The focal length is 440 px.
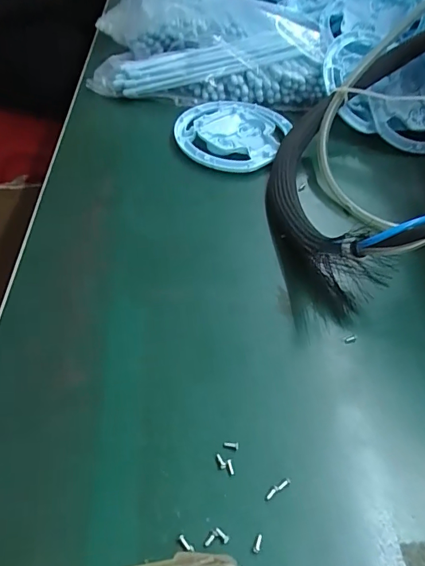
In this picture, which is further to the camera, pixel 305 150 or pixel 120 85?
pixel 120 85

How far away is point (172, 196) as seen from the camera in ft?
1.151

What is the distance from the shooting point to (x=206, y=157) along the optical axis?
1.221 ft

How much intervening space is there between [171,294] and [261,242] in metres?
0.075

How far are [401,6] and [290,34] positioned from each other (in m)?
0.113

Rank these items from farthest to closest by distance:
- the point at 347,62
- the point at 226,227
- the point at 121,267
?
the point at 347,62 → the point at 226,227 → the point at 121,267

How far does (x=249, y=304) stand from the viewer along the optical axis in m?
0.281

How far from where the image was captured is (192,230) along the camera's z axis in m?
0.328

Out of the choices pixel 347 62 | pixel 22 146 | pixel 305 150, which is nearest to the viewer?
pixel 305 150

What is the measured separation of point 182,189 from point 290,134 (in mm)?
110

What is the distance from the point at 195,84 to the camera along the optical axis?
460 mm

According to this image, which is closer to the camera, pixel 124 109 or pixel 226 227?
pixel 226 227

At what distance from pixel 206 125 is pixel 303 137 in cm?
9.2

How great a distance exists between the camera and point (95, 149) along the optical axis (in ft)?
1.261

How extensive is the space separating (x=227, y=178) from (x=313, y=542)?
267 millimetres

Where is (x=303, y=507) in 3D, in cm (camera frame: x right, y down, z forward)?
(4.1, 10.2, 20.0)

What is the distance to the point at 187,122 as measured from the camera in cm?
41.0

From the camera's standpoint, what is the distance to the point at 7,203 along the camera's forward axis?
0.731 meters

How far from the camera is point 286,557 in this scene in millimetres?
187

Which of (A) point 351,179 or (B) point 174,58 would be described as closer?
(A) point 351,179

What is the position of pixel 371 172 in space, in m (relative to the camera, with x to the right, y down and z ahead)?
(0.149, -0.104, 0.407)

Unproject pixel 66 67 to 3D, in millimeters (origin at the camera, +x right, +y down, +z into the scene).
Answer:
(-221, -327, 661)

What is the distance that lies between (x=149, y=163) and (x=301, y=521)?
0.287 meters
